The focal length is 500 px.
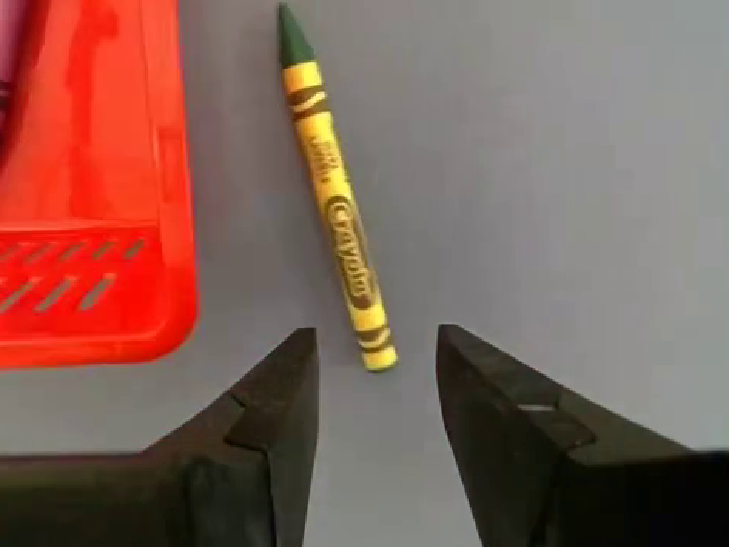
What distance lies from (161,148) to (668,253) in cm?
13.4

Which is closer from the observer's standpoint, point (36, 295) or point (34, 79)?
point (36, 295)

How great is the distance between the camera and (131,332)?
0.073m

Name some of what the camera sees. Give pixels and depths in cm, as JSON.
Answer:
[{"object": "yellow crayon", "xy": [338, 222], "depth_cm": 12.1}]

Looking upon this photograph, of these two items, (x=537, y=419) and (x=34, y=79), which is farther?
(x=34, y=79)

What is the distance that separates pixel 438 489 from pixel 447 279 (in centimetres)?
6.0

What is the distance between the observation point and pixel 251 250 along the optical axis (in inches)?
4.93

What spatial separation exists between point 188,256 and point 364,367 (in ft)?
0.242

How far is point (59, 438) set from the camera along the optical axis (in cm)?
12.6

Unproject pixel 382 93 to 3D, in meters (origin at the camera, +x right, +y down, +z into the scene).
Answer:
(0.004, -0.044, 0.124)

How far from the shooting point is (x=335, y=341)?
0.133 metres

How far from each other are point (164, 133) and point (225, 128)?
5.5 cm

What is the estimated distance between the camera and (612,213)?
138mm

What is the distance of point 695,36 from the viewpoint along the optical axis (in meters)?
0.133

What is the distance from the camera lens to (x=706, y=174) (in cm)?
14.0

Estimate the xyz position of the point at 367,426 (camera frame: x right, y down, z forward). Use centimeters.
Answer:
(0.1, 4.2, 13.8)

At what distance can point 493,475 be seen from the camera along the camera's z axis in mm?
80

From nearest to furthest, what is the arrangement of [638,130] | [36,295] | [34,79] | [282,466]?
1. [282,466]
2. [36,295]
3. [34,79]
4. [638,130]
